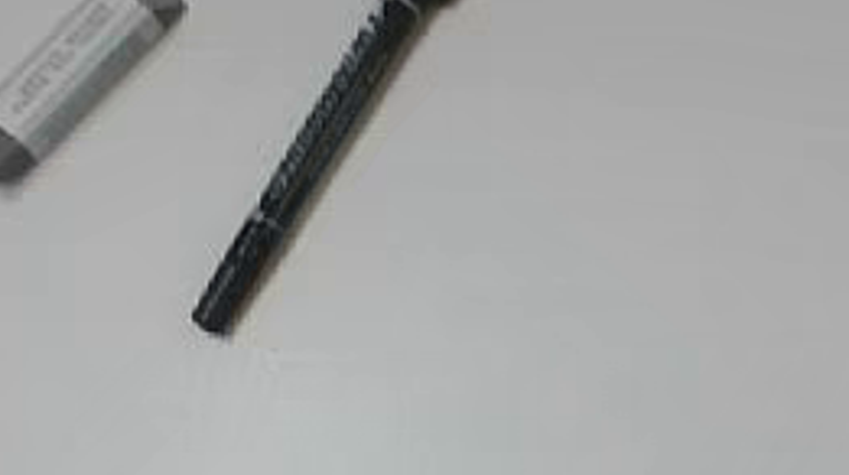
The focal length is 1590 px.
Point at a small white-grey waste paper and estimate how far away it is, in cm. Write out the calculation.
Position in the image: (105, 34)
Opposite edges: (38, 48), (94, 103)
Size in the image = √((94 - 38)² + (103 - 48)²) = 78 px
Real size ≈ 1.8 cm
Distance = focal length · real size / size in the image = 1590 · 1.8 / 78 = 36.7 cm
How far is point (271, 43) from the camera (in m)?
0.378
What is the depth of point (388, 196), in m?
0.362
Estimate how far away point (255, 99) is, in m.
0.374
